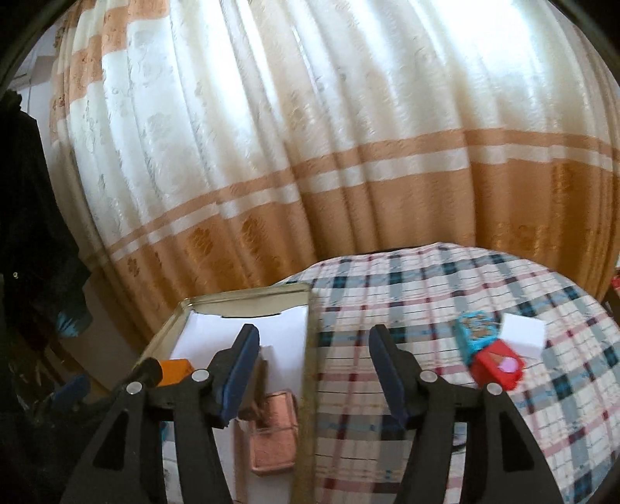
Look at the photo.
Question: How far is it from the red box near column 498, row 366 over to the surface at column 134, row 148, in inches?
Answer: 33.3 in

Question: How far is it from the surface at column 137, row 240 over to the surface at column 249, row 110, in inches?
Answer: 24.4 in

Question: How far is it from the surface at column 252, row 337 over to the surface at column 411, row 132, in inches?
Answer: 15.4 in

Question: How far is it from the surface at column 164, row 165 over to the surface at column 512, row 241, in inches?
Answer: 34.3 in

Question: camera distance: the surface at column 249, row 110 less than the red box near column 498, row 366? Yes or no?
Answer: No

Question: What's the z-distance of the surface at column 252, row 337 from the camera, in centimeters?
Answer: 10.4 cm

